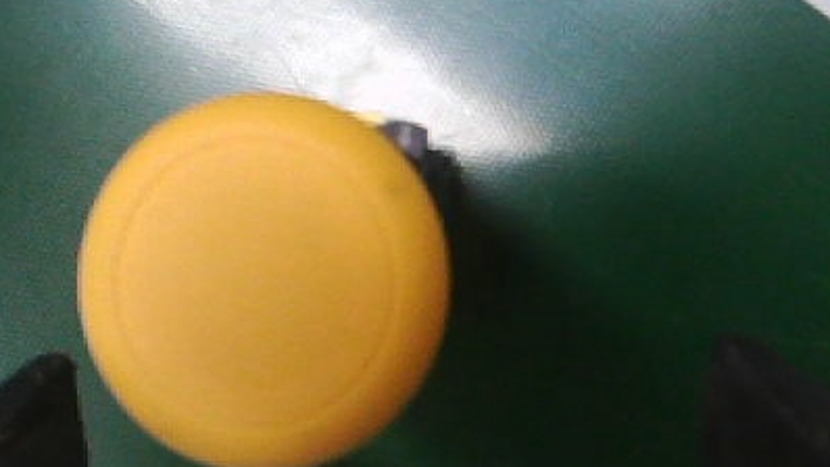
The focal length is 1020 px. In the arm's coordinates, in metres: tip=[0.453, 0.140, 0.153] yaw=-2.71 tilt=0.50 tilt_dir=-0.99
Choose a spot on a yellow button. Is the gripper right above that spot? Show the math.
Yellow button: at (265, 280)
Going straight down, the gripper lands at: (413, 428)
Gap right in the image ≈ -0.014 m
Gap up in the image ≈ 0.017 m
Image right, in the arm's axes = (cos(yaw), sin(yaw)) = (cos(-2.71), sin(-2.71)) = (-0.908, -0.418)
Image up, in the arm's axes = (-sin(yaw), cos(yaw)) = (0.418, -0.908)
Move = gap right × image right + gap up × image up = -0.014 × (-0.908, -0.418) + 0.017 × (0.418, -0.908) = (0.020, -0.010) m
New position = tip + move = (0.453, 0.140) + (0.020, -0.010) = (0.473, 0.130) m
Distance to move = √(0.020² + (-0.010)²) = 0.022 m
Lined up (within 0.02 m)? 0.022 ≥ 0.02, so no
